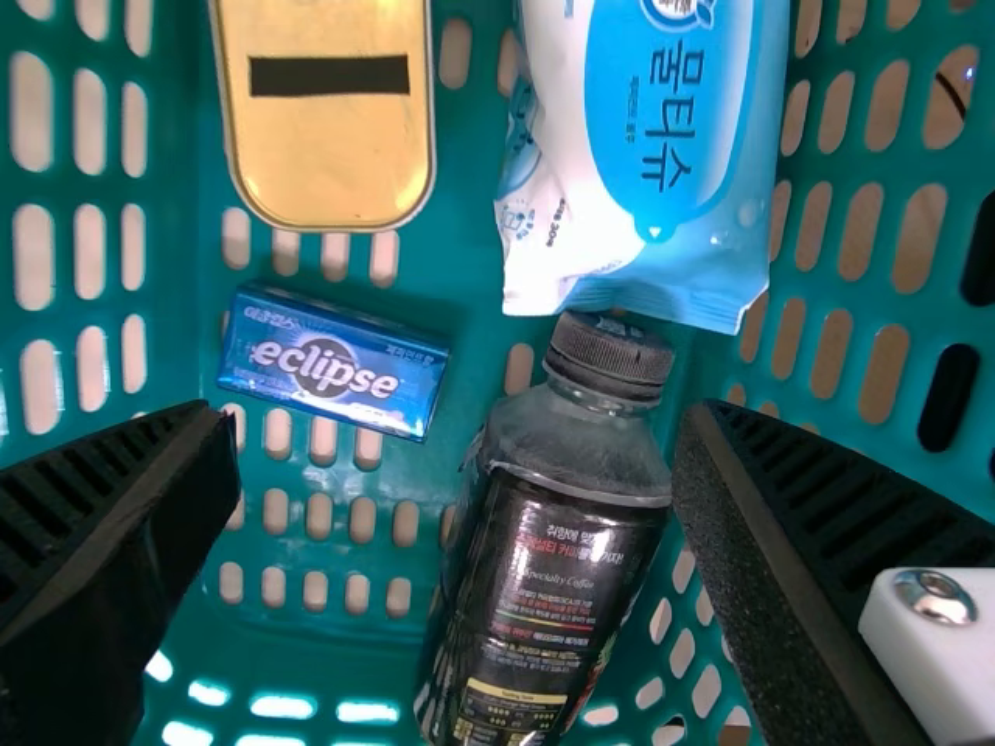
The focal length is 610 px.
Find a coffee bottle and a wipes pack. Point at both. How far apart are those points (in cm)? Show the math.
Coffee bottle: pixel (568, 577), depth ≈ 18.7 cm
Wipes pack: pixel (669, 173), depth ≈ 16.9 cm
Offset in the image plane ≈ 12.2 cm
Depth offset = 18.7 - 16.9 = 1.8 cm
Distance = √(offset in the image plane² + depth offset²) = √(12.2² + 1.8²) = 12.3 cm
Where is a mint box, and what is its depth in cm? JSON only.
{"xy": [335, 366], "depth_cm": 21.1}
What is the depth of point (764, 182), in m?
0.172
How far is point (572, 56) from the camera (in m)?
0.162
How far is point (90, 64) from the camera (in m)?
0.155
